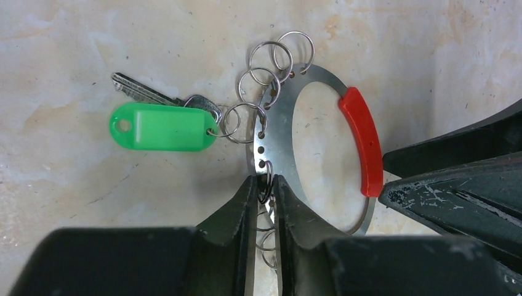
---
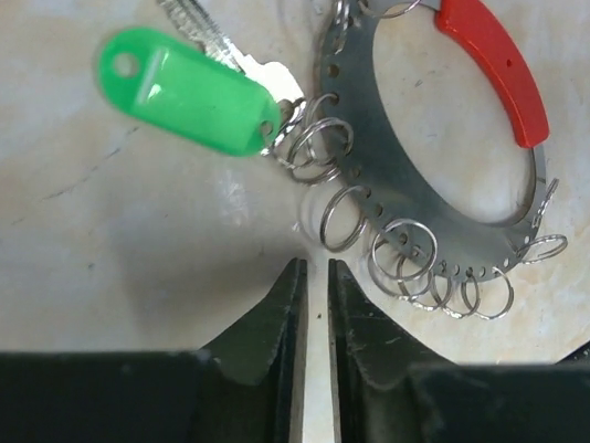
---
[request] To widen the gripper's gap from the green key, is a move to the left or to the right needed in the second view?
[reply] right
